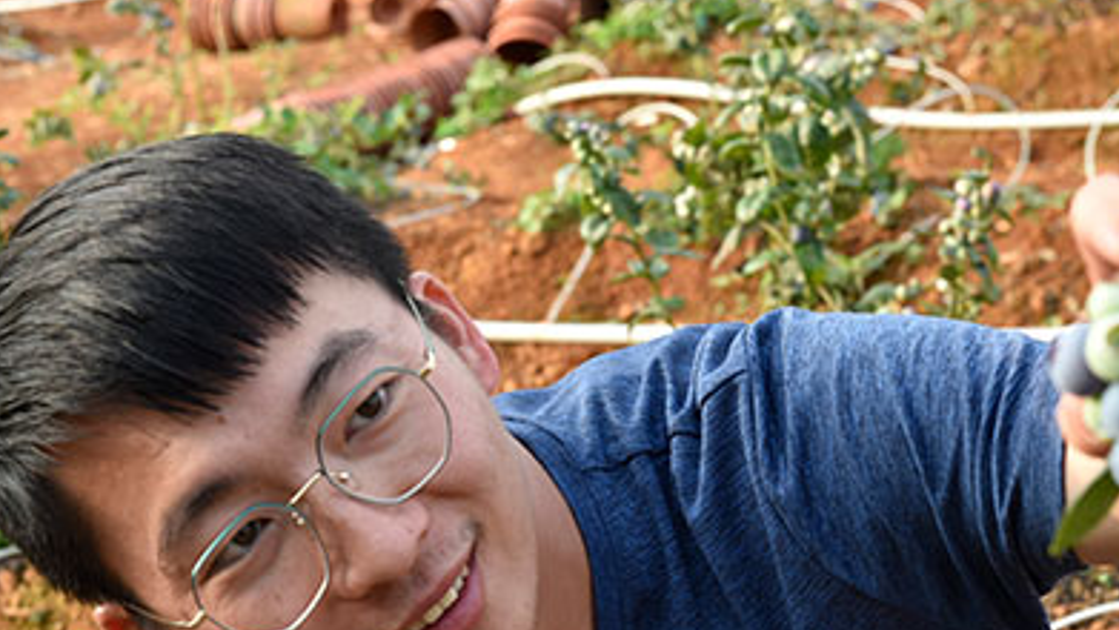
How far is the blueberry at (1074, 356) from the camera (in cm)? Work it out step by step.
Edges: (1067, 327), (1088, 397)
Physical span ≈ 3.1 cm
Span in pixels = sqrt((1088 - 1067)^2 + (397 - 327)^2) = 73 px
Focal length ≈ 1670 px
Distance = focal length * physical span / span in pixels = 1670 * 3.1 / 73 = 70.9 cm
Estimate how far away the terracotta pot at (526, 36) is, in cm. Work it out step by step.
Edges: (487, 35), (565, 34)
Physical span ≈ 26.0 cm
Span in pixels = sqrt((565 - 487)^2 + (35 - 34)^2) = 78 px
Distance = focal length * physical span / span in pixels = 1670 * 26.0 / 78 = 556.7 cm
